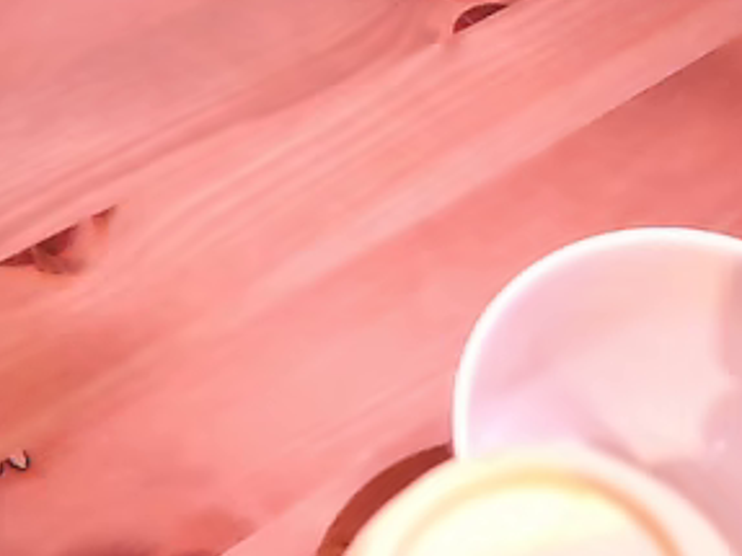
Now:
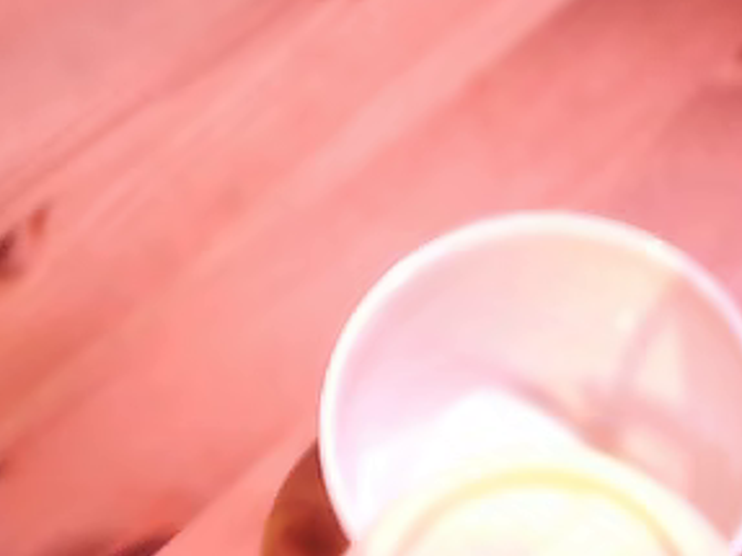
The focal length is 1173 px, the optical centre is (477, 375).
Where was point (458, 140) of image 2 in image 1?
[543, 198]
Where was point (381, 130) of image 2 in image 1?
[466, 178]
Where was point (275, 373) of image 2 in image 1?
[339, 400]
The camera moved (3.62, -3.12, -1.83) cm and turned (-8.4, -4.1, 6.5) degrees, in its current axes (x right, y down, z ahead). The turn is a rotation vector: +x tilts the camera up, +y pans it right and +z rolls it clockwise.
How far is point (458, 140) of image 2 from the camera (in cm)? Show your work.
Match in image 1: (543, 198)
Lens distortion: small
With the camera's turn undone = (543, 198) rotated by (8.4, 4.1, -6.5) degrees = (600, 4)
Parallax in x = 600 - 458 = 142 px
Pixels from centre = 600 - 477 = 123 px
Depth = (focal length × move right - pixels from centre × move ahead) / parallax = (1173 × 3.62 - 123 × (-1.83)) / 142 = (4246.26 - (-225.09)) / 142 = 4471.35 / 142 = 31.5 cm
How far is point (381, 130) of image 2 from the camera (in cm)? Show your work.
Match in image 1: (466, 178)
Lens distortion: small
With the camera's turn undone = (466, 178) rotated by (8.4, 4.1, -6.5) degrees = (518, -7)
Parallax in x = 518 - 381 = 137 px
Pixels from centre = 518 - 477 = 41 px
Depth = (focal length × move right - pixels from centre × move ahead) / parallax = (1173 × 3.62 - 41 × (-1.83)) / 137 = (4246.26 - (-75.03)) / 137 = 4321.29 / 137 = 31.5 cm
